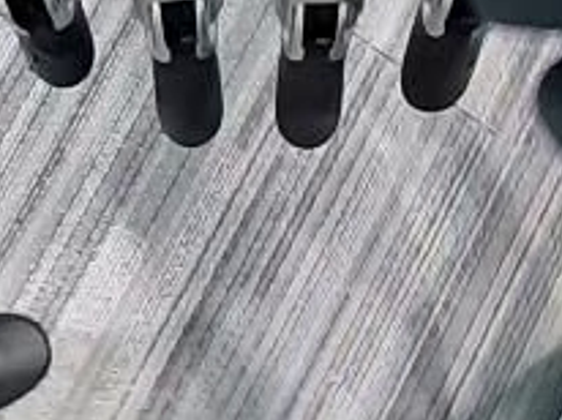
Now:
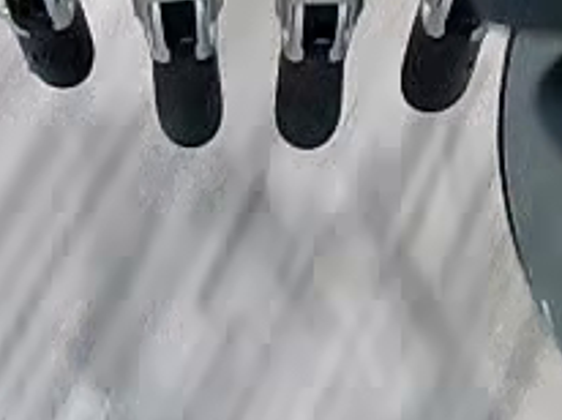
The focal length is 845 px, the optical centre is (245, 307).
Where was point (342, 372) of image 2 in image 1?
[381, 228]
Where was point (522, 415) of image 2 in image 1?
out of view
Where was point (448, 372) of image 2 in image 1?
[489, 234]
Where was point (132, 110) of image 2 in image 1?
out of view
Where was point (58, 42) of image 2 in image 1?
on the gripper
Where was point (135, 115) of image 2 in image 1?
out of view
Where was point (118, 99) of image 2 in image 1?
out of view
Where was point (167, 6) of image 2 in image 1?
on the gripper
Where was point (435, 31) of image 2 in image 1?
on the gripper
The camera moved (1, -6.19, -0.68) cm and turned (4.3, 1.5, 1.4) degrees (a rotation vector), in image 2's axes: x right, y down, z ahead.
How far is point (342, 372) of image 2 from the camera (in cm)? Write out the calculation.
Match in image 1: (381, 228)
Lens distortion: small
Corrected for the turn = (381, 228) rotated by (-4.3, -1.5, -1.4) degrees = (357, 289)
Shift in y = 289 − 372 = -83 px
Pixels from centre = 289 − 307 = -18 px
Depth = (focal length × move down − pixels from centre × move ahead) ÷ shift = (845 × (-6.19) − (-18) × (-0.68)) ÷ (-83) = (-5230.55 − 12.24) ÷ (-83) = -5242.79 ÷ (-83) = 63.2 cm
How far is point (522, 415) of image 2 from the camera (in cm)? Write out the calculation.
Match in image 1: out of view, so can't triangulate
Depth ≈ 68.6 cm
